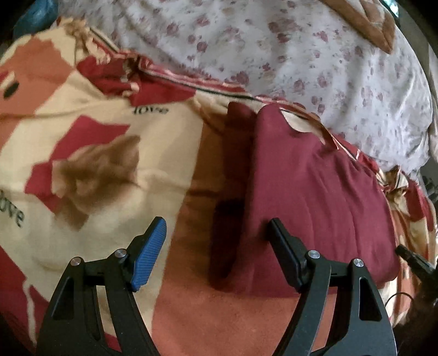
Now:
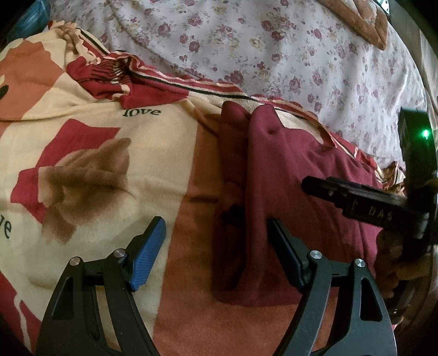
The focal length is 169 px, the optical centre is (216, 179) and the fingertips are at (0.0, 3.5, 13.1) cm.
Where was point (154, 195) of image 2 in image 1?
[160, 189]
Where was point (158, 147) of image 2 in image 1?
[166, 144]
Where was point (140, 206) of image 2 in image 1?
[147, 198]
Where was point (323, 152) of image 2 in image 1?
[325, 154]
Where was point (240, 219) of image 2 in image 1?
[238, 213]
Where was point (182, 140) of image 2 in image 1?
[188, 137]
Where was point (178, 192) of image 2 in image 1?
[183, 187]
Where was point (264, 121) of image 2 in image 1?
[269, 122]
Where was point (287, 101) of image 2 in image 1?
[290, 102]
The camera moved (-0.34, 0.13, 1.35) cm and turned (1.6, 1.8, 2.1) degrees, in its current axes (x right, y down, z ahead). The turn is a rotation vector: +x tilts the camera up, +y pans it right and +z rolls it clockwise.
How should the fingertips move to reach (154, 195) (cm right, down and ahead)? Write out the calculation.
Match in image 1: (160, 189)
Lens distortion: small
Without the rotation = (160, 189) rotated by (-1.6, -1.8, -2.1) degrees = (154, 196)
Disparity in y = 196 - 195 = 1 px, too small to triangulate
Estimated depth ≈ 12.5 cm
Right of the camera ≈ -4.9 cm
Down from the camera ≈ 1.3 cm
Offset = (right, down, depth) - fingertips = (-4.9, 1.3, 12.5) - (0.0, 3.5, 13.1) = (-4.9, -2.2, -0.6) cm
If I closed now, would that point be between the fingertips? no
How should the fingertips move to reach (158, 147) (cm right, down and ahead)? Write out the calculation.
Match in image 1: (166, 144)
Lens distortion: small
Without the rotation = (166, 144) rotated by (-1.6, -1.8, -2.1) degrees = (159, 151)
Disparity in y = 151 - 147 = 4 px, too small to triangulate
Estimated depth ≈ 15.7 cm
Right of the camera ≈ -5.7 cm
Down from the camera ≈ -3.1 cm
Offset = (right, down, depth) - fingertips = (-5.7, -3.1, 15.7) - (0.0, 3.5, 13.1) = (-5.7, -6.6, 2.6) cm
If I closed now, would that point be between the fingertips? no
